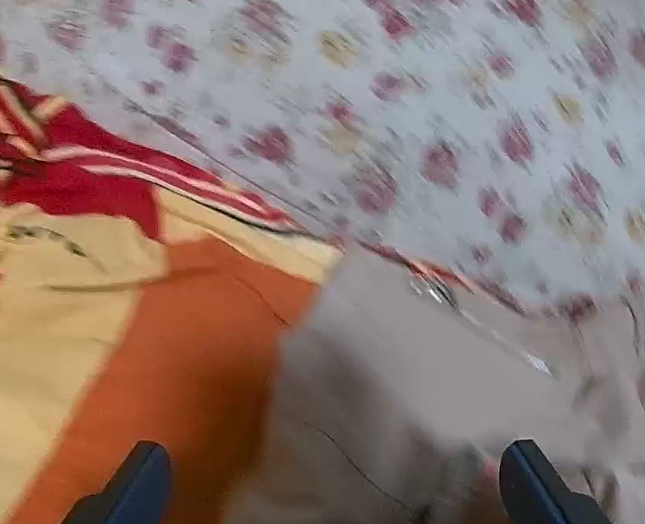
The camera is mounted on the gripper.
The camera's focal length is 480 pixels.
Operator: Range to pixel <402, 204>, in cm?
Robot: Estimated at 32.2 cm.
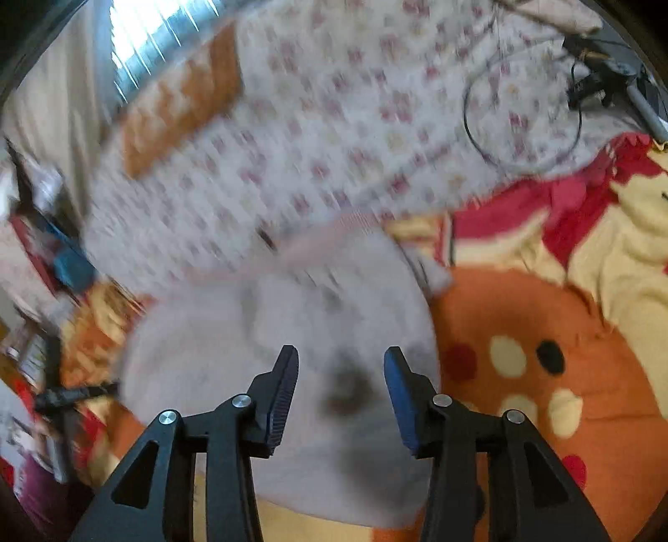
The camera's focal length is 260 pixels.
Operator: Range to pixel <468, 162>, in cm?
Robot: Estimated at 29.7 cm.
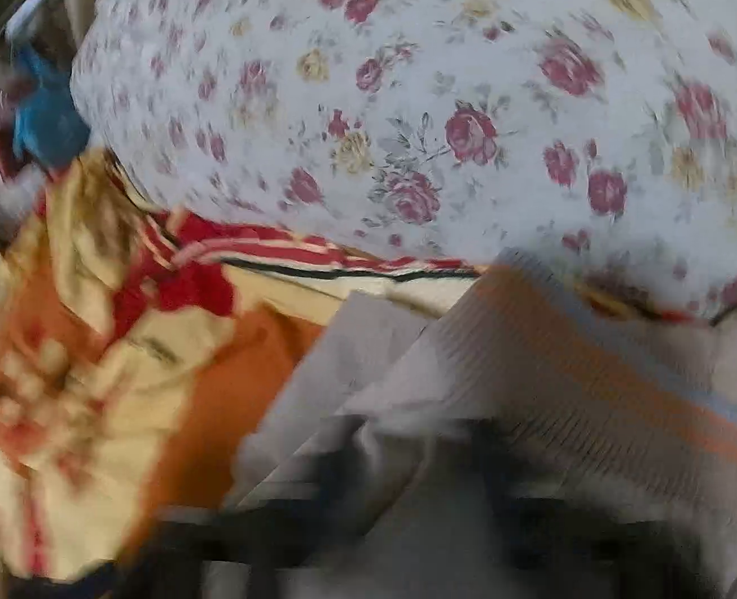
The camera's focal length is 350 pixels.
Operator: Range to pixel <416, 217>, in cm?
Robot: Estimated at 18.6 cm.
